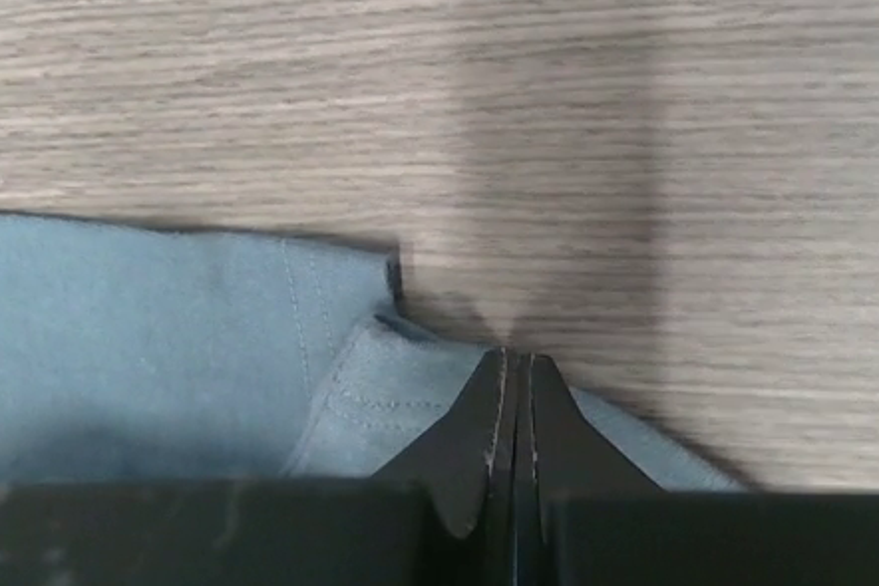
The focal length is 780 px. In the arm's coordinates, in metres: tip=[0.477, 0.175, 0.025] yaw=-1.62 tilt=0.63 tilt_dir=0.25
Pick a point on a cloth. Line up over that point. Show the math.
Cloth: at (72, 350)
Where the gripper would land: (521, 365)
Gap right in the image ~ -0.103 m
Gap up in the image ~ -0.005 m
Image right, in the arm's axes = (cos(yaw), sin(yaw)) = (cos(-1.62), sin(-1.62)) = (-0.049, -0.999)
Image up, in the arm's axes = (-sin(yaw), cos(yaw)) = (0.999, -0.049)
Move = gap right * image right + gap up * image up = -0.103 * (-0.049, -0.999) + (-0.005) * (0.999, -0.049) = (0.000, 0.103) m
Goal = tip + move = (0.477, 0.175) + (0.000, 0.103) = (0.477, 0.278) m
Distance to move = sqrt(0.000**2 + 0.103**2) = 0.103 m
Already lined up (within 0.02 m)? 0.103 >= 0.02, so no
